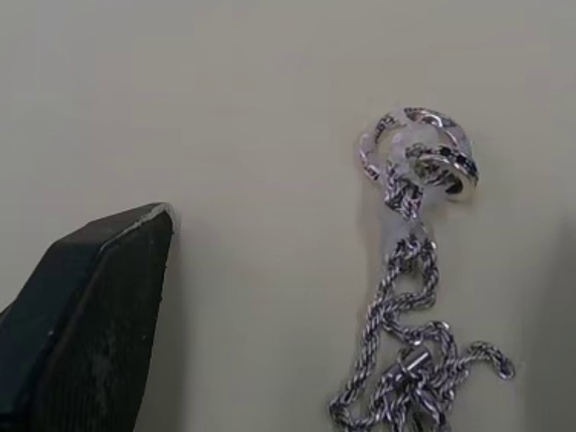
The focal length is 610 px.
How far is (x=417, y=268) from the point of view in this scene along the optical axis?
99mm

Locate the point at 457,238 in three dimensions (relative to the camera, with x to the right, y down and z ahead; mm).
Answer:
(29, 4, 103)

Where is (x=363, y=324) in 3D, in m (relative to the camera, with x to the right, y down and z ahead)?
(0.012, 0.017, 0.096)

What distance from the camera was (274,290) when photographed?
100 mm

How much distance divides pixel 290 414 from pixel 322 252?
2.6cm

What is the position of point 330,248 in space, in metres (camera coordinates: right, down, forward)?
(0.007, 0.006, 0.103)

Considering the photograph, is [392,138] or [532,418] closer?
[532,418]

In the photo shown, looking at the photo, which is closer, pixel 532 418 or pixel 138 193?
pixel 532 418

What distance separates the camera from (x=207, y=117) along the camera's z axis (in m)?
0.118

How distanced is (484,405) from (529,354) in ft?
0.036

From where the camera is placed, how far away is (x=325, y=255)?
10.2 cm

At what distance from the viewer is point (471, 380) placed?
3.60 inches

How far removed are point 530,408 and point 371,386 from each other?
2.4 centimetres

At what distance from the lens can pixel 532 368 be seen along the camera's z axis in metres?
0.092

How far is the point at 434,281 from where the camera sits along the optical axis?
0.321 feet

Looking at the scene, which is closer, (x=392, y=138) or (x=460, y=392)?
(x=460, y=392)

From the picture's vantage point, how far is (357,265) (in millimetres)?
101

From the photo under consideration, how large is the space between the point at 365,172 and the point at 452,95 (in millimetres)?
26

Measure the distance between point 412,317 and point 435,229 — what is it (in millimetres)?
17

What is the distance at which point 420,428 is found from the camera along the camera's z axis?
8.8cm

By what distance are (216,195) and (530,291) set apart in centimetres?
5.6
